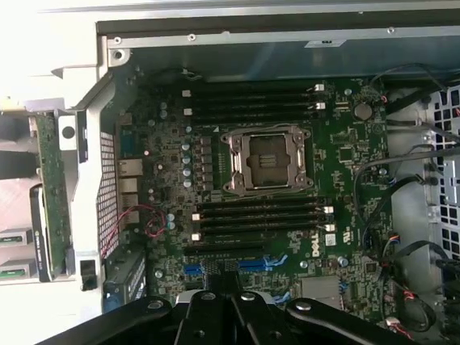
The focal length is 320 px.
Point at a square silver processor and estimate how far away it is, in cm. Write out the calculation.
Location: (267, 155)
Edges: (231, 162), (304, 158)
Span in pixels = sqrt((304 - 231)^2 + (162 - 158)^2) = 73 px
True span ≈ 8.2 cm
Distance from the camera = focal length * true span / span in pixels = 320 * 8.2 / 73 = 35.9 cm
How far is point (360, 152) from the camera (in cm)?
36.6
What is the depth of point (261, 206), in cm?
35.8
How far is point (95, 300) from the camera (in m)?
0.207
